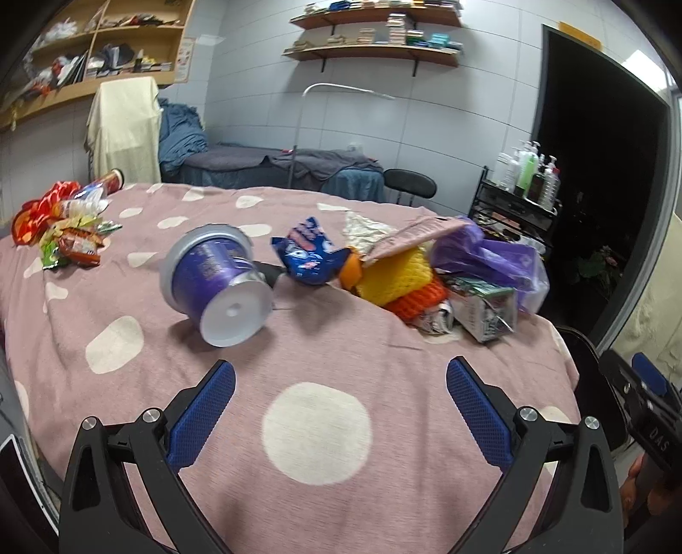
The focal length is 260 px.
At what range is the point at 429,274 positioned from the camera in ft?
0.840

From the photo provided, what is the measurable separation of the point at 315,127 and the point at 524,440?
2.005 m

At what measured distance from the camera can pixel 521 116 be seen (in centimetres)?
93.3

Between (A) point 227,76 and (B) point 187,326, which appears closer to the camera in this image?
(B) point 187,326

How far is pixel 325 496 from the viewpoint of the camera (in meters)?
0.106

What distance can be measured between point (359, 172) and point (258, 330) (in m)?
1.125

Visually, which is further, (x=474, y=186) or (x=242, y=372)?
(x=474, y=186)

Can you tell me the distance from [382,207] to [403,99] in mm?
1208

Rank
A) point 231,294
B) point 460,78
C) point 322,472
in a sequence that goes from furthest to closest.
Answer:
1. point 460,78
2. point 231,294
3. point 322,472

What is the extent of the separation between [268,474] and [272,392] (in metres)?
0.059

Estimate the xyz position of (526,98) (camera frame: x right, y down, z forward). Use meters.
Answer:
(0.993, -1.011, 0.863)

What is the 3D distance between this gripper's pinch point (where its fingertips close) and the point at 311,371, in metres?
0.061

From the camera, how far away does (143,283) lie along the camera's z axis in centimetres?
25.4

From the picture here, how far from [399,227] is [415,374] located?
34.3cm

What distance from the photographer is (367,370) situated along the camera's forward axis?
0.186 m

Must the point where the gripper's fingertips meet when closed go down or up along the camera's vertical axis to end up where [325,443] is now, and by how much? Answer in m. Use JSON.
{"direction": "down", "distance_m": 0.057}

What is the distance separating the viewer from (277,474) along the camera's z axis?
0.115 m

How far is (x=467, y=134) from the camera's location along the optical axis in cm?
115.9

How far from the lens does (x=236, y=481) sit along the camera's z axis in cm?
10.7

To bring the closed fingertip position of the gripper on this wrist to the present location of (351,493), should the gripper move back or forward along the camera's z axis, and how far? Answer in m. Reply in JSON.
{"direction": "back", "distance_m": 0.023}

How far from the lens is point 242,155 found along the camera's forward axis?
1376 millimetres

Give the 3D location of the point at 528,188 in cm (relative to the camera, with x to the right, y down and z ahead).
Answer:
(76.1, -39.7, 81.7)

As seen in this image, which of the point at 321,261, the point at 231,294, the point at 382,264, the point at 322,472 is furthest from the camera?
the point at 382,264

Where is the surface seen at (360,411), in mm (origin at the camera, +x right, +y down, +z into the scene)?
(12, 80, 154)

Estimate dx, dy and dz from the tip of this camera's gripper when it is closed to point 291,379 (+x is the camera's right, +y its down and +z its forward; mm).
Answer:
(-35, 31, 43)

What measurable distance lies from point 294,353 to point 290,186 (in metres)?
0.996
